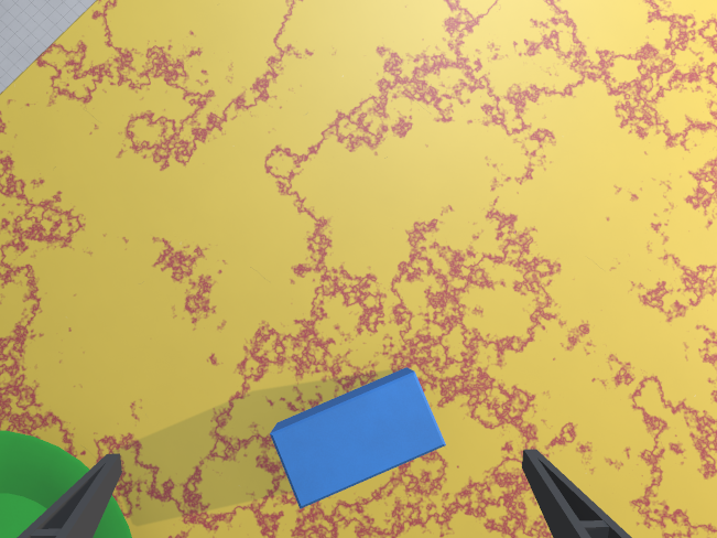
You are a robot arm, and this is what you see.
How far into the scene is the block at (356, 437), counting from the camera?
Roughly 34.9 cm.
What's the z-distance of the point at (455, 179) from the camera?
I'd say 41.2 cm.
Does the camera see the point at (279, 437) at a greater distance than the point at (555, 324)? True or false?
False.
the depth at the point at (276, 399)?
Maybe 39.5 cm.
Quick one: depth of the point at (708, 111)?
About 42.2 cm from the camera.
